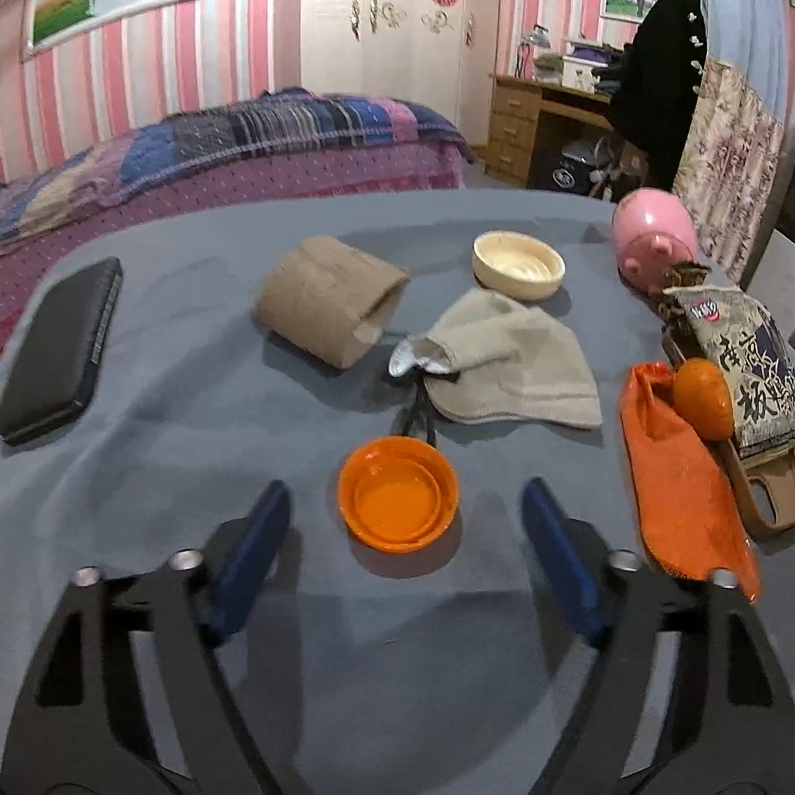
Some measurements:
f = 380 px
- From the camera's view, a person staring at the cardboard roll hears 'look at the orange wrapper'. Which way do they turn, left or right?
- right
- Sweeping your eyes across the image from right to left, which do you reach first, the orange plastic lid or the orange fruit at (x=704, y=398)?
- the orange fruit
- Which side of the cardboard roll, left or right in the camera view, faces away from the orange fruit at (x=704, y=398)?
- left
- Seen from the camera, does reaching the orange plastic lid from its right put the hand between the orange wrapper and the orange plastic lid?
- yes
